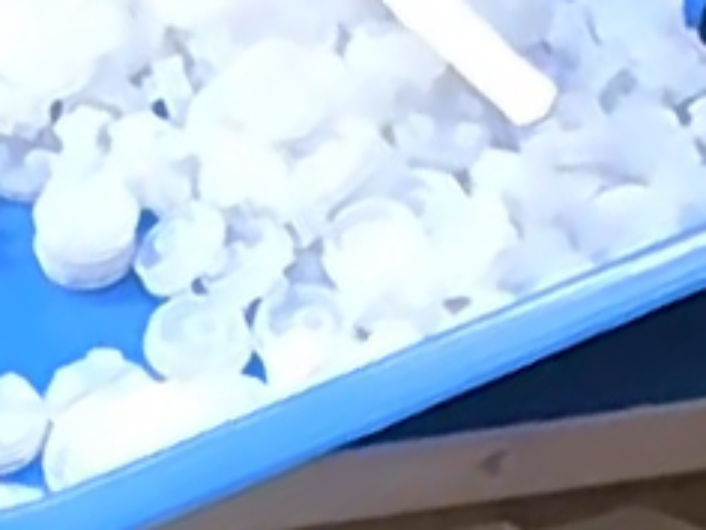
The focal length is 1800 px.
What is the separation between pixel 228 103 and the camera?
0.391 meters

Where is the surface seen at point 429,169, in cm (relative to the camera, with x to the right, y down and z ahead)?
(1.6, -2.0, 38.0)

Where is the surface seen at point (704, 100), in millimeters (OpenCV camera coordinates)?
(76, -36, 396)

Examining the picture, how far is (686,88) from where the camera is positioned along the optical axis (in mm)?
404

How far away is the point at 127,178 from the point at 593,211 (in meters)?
0.099

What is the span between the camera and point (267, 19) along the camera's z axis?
0.404 meters

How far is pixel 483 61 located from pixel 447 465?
90 millimetres

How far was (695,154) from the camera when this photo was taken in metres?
0.388

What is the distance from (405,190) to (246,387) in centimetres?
6.2

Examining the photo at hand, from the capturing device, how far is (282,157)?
1.247ft

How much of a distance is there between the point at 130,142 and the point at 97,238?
0.025 meters

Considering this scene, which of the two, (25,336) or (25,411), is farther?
(25,336)

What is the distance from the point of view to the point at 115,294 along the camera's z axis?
37.5cm

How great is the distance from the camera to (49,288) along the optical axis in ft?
1.239

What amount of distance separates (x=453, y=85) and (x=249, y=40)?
1.83 inches

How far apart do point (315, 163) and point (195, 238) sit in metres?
0.029

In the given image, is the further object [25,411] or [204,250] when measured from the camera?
[204,250]

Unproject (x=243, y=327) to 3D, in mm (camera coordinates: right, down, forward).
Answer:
(-22, 13, 357)

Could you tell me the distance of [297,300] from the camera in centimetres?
36.5

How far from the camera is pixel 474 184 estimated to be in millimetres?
373
